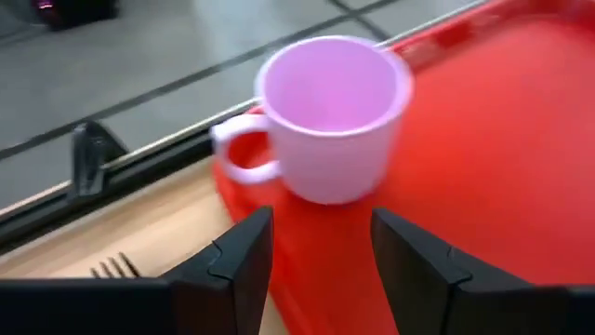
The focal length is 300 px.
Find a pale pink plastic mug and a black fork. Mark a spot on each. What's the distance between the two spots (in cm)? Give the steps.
Pale pink plastic mug: at (336, 83), depth ≈ 21.6 cm
Black fork: at (106, 270), depth ≈ 21.9 cm
Difference across the image ≈ 21.6 cm
Depth difference = 21.9 − 21.6 = 0.3 cm
Distance = √(difference across the image² + depth difference²) = √(21.6² + 0.3²) = 21.6 cm
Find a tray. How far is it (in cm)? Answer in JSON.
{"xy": [490, 180], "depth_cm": 23.7}
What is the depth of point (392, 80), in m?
0.177
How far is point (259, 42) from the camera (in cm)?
188.5
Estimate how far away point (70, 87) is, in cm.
179.3
